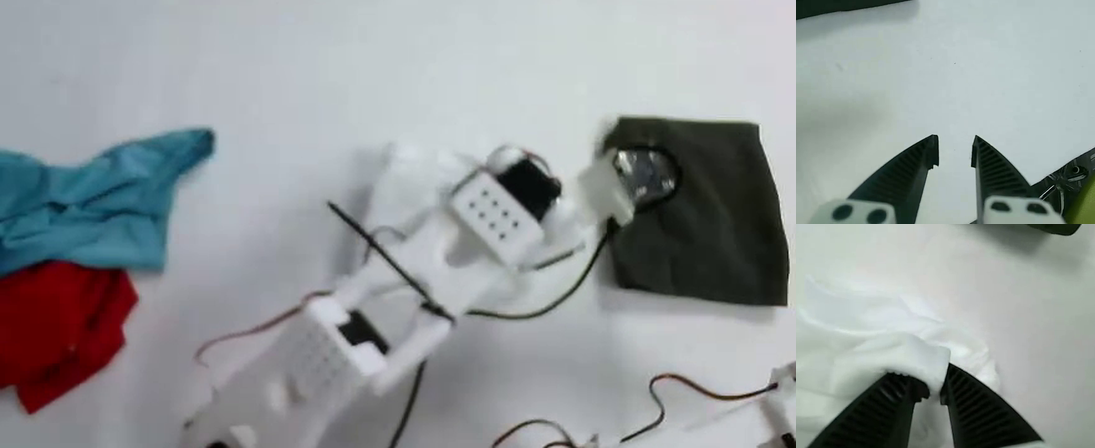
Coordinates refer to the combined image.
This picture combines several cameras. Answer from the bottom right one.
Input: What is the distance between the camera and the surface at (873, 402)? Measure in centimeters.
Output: Somewhere near 10 cm.
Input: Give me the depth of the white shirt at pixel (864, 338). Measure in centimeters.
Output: 15 cm.
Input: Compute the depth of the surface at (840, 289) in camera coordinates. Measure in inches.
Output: Somewhere near 7 in.
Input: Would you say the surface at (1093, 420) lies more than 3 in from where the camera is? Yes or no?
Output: Yes.
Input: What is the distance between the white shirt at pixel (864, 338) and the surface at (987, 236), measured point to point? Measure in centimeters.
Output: roughly 9 cm
